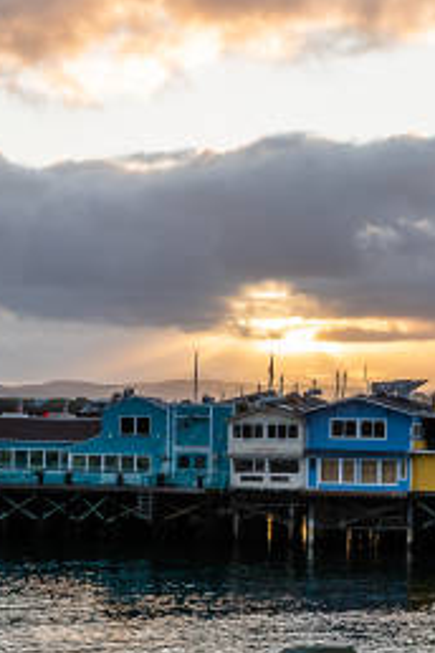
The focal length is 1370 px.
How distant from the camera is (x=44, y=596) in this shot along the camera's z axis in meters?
52.9

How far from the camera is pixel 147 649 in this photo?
128ft

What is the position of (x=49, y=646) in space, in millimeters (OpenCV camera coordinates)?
(-4882, 9268, 39443)

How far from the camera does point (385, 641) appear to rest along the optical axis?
1599 inches

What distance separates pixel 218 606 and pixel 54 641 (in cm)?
1075

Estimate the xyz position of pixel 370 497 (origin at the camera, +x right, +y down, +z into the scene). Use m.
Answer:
(8.72, 9.75, 77.49)

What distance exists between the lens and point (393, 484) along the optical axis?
77900 millimetres

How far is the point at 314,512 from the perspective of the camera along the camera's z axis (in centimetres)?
7825

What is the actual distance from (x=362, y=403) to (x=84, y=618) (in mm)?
36095

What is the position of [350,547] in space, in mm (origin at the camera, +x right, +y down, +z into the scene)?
(7481, 12518, 76545)

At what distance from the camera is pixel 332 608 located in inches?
1963

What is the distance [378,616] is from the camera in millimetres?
47285

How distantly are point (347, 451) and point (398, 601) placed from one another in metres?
26.3

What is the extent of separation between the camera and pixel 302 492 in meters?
78.5

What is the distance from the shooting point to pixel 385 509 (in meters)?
77.0
